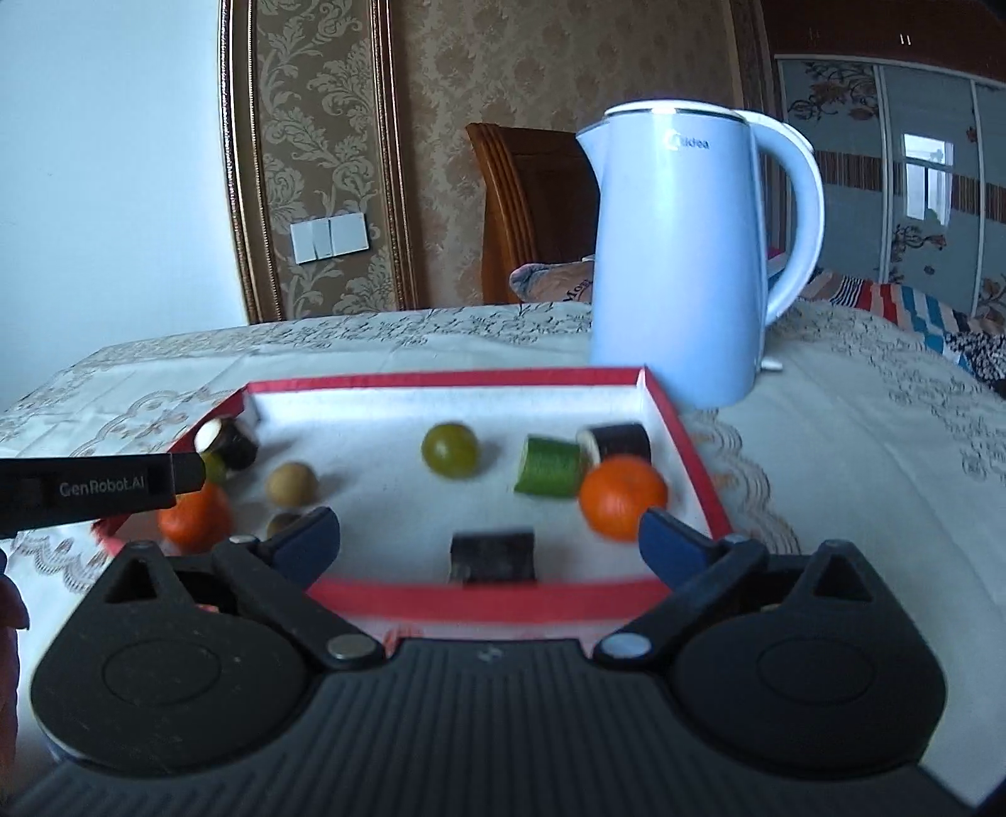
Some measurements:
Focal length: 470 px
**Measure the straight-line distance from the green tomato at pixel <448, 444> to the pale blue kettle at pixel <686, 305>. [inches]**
around 7.8 inches

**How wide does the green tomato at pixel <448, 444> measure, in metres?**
around 0.033 metres

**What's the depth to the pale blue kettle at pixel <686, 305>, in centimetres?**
around 31.4 centimetres

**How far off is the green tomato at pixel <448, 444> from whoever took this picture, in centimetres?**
around 26.0 centimetres

